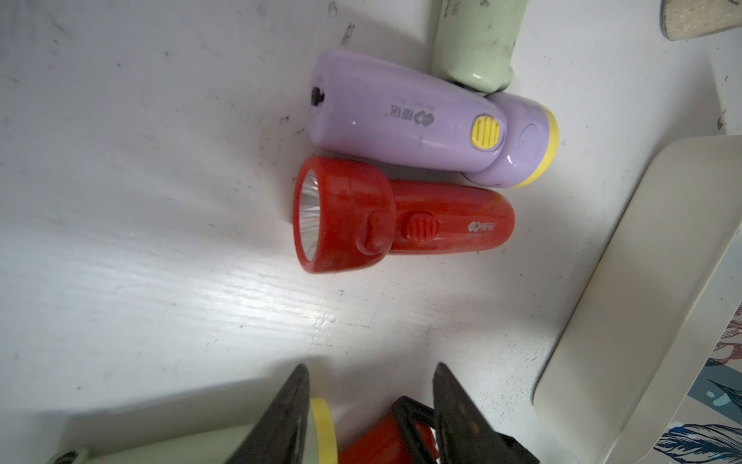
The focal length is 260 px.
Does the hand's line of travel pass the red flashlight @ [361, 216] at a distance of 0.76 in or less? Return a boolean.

false

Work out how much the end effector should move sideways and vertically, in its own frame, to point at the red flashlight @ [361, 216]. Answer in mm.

left by 3 mm, up by 48 mm

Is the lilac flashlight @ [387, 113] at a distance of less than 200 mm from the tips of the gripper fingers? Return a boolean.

true

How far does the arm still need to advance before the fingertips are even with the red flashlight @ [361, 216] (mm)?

25 mm

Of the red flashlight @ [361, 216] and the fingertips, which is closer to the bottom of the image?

the fingertips

